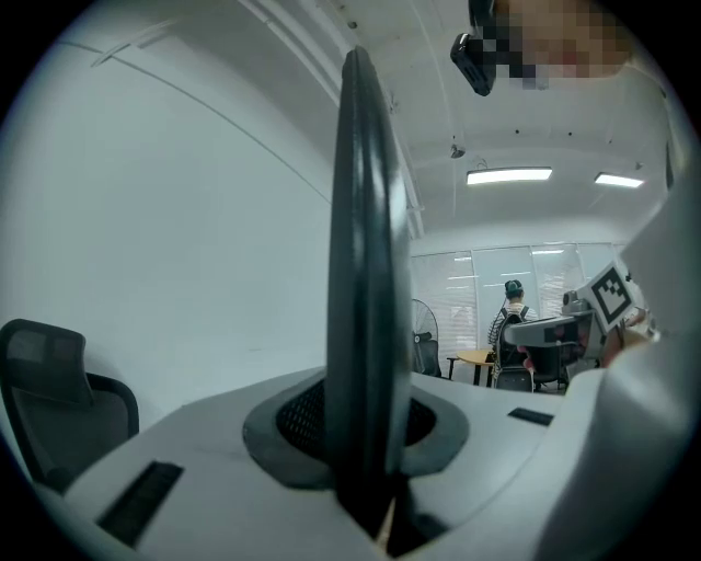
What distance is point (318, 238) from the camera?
3.680ft

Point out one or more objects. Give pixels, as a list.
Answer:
- keyboard (368,286)

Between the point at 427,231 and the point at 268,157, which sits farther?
the point at 427,231

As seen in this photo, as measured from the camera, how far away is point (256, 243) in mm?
704

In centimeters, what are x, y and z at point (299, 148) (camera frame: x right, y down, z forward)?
(-36.4, -95.7, 97.4)

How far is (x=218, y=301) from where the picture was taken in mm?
532

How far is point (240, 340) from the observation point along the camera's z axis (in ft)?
1.946

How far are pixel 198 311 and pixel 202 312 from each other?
13 mm

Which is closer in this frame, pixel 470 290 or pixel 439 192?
pixel 470 290

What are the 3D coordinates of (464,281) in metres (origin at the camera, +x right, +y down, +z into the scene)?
(1.931, -0.003, 2.461)

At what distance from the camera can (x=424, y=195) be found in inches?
113.30

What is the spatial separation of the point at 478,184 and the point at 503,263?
62.98 inches

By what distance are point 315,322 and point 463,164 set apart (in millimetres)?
3268

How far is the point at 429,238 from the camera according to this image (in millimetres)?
2886

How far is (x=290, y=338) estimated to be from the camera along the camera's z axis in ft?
2.748

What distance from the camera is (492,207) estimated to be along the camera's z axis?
2358mm

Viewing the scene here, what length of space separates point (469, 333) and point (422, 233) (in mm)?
1906

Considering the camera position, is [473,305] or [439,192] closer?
[473,305]
